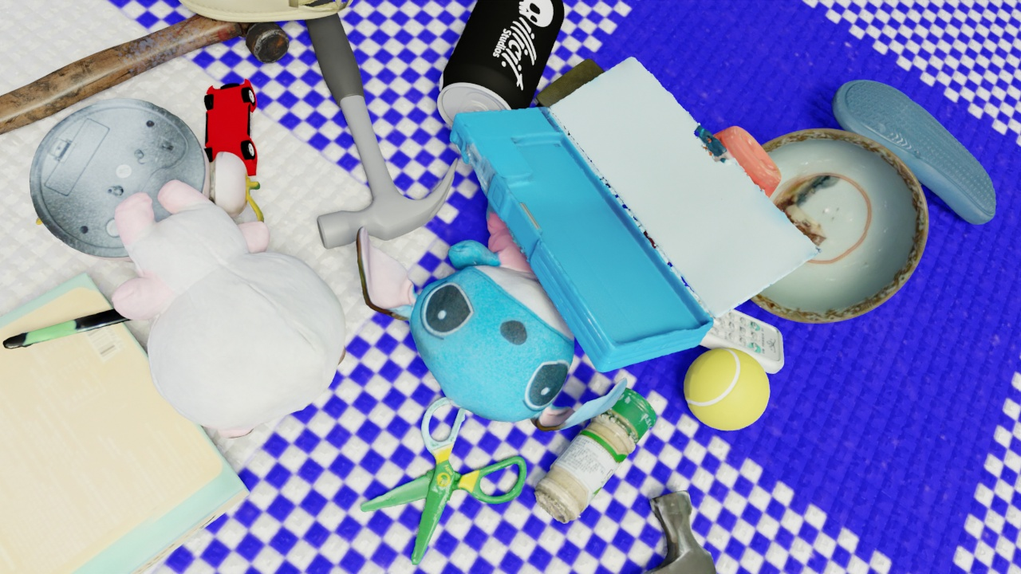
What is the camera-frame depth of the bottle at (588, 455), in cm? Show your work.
Opposite edges: (642, 396), (547, 512)
Actual size parallel to the image plane: about 11.3 cm
Apparent size = sqrt((642 - 547)^2 + (512 - 396)^2) = 150 px
Focal length: about 730 px
Depth = focal length * actual size / apparent size = 730 * 11.3 / 150 = 55.0 cm
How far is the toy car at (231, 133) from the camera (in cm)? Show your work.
Opposite edges: (247, 80), (248, 176)
Actual size parallel to the image plane: about 7.8 cm
Apparent size = sqrt((248 - 247)^2 + (176 - 80)^2) = 96 px
Depth = focal length * actual size / apparent size = 730 * 7.8 / 96 = 59.3 cm
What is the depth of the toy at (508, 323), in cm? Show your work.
Opposite edges: (357, 233), (622, 392)
Actual size parallel to the image plane: about 23.6 cm
Apparent size = sqrt((622 - 357)^2 + (392 - 233)^2) = 309 px
Depth = focal length * actual size / apparent size = 730 * 23.6 / 309 = 55.8 cm
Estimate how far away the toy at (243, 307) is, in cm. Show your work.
Opposite edges: (119, 203), (315, 400)
Actual size parallel to the image plane: about 18.7 cm
Apparent size = sqrt((315 - 119)^2 + (400 - 203)^2) = 278 px
Depth = focal length * actual size / apparent size = 730 * 18.7 / 278 = 49.1 cm
